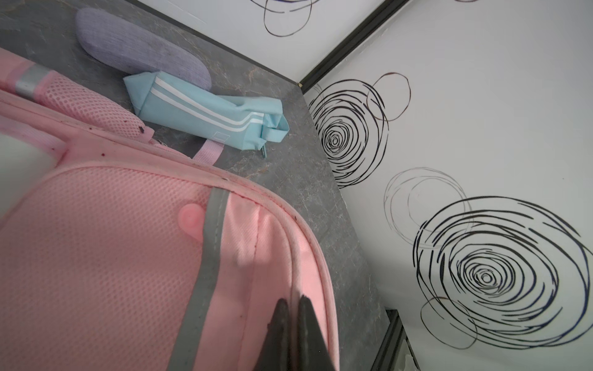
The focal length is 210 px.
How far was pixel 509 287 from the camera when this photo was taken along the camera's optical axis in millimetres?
460

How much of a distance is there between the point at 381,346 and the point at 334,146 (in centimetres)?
52.7

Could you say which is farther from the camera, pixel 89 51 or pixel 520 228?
pixel 520 228

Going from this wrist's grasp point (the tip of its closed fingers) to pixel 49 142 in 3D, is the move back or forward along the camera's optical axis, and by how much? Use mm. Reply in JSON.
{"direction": "forward", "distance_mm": 41}

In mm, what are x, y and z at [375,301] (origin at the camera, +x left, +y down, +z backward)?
(-211, 275, -540)

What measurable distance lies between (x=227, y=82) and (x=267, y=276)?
0.423 metres

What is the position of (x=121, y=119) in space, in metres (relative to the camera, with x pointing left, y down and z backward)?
(0.139, -0.052, -0.166)

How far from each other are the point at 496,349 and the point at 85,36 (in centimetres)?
91.1

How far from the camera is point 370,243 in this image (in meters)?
0.639

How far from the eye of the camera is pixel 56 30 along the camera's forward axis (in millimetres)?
241

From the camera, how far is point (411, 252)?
22.56 inches

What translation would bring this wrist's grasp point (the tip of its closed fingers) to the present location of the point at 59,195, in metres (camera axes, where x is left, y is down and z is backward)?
(0.139, -0.047, -0.029)

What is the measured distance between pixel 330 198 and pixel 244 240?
46.6 cm

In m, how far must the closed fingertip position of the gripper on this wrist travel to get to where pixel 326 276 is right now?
0.021

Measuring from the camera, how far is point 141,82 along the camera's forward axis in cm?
24.0

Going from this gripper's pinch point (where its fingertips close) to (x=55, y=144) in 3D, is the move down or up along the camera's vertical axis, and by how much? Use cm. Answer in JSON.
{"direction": "up", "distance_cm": 7.9}

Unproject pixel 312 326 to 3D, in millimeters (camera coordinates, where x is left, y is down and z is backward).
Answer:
(-6, 46, -73)

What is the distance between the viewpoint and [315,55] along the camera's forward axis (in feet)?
2.072

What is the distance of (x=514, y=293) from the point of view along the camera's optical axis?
45.7cm

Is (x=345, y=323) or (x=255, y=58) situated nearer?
(x=345, y=323)

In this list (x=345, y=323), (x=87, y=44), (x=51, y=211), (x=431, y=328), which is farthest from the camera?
(x=431, y=328)

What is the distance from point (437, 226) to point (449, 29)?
0.448m

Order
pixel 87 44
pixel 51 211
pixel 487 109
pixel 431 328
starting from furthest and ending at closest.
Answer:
pixel 431 328 → pixel 487 109 → pixel 87 44 → pixel 51 211

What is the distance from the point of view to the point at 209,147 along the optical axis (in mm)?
335

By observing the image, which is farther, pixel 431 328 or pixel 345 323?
pixel 431 328

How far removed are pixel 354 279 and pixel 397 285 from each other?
185 mm

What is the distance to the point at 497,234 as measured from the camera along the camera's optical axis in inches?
18.33
